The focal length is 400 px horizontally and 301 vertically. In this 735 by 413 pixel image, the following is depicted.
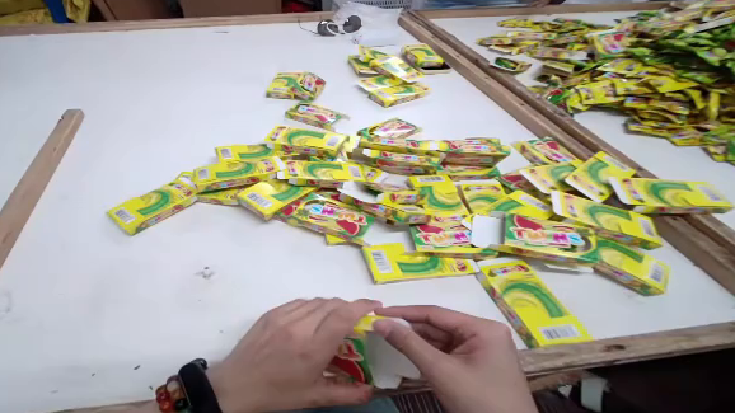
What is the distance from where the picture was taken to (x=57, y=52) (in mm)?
756

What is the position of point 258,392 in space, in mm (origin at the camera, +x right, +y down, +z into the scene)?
(-79, 174, 286)

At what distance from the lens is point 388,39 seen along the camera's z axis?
3.326 ft

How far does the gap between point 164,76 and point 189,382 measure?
0.756 meters

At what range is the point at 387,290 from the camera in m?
0.487

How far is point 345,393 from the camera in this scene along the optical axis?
305mm

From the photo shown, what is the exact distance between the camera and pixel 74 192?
0.496m

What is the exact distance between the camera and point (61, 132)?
56.3 centimetres

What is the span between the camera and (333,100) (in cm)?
74.2

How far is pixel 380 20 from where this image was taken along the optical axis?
3.529ft

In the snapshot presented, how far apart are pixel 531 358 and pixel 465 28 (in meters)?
1.662

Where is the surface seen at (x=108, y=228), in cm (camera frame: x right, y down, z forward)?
(-33.2, 4.0, 45.7)

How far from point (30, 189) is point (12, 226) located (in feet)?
0.275

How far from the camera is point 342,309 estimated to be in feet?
1.005

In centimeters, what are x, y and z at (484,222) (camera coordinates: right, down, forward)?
(13.1, 2.3, 51.7)
